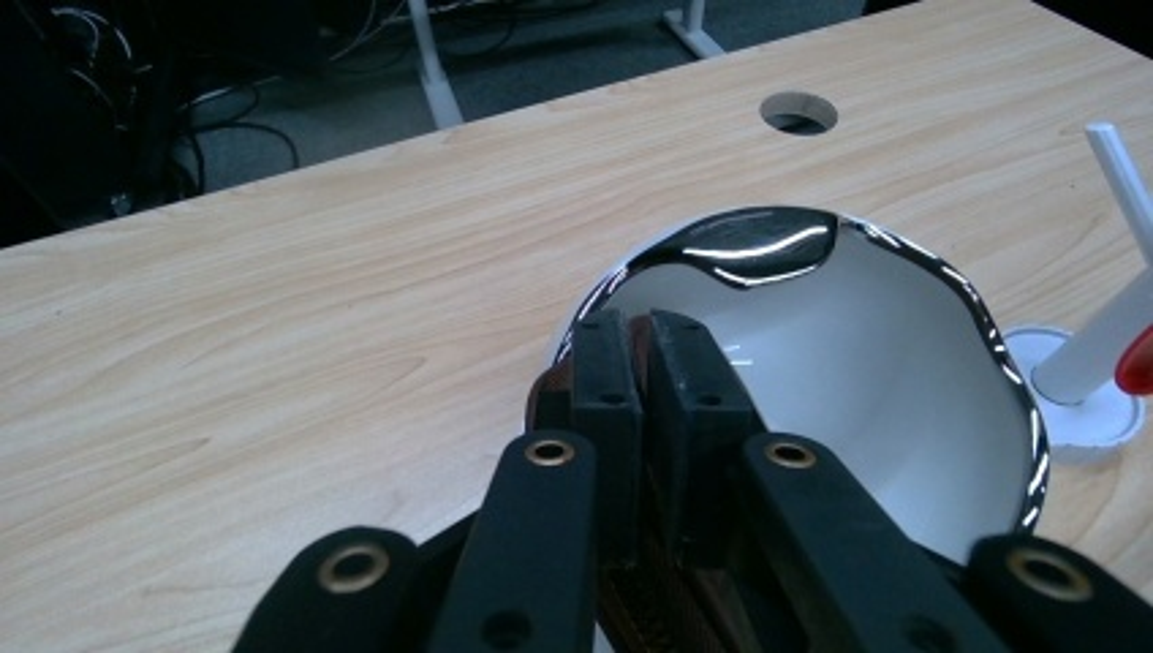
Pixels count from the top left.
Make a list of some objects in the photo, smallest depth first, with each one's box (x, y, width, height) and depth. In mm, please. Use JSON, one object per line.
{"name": "shiny metal bowl", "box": [552, 207, 495, 356], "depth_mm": 197}
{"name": "white plastic stand", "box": [1006, 122, 147, 341], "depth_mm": 229}
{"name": "black cable", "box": [163, 158, 36, 46], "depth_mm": 1436}
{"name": "black cable", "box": [182, 133, 25, 63], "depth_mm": 1442}
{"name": "white plastic stand", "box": [408, 0, 57, 131], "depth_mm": 1556}

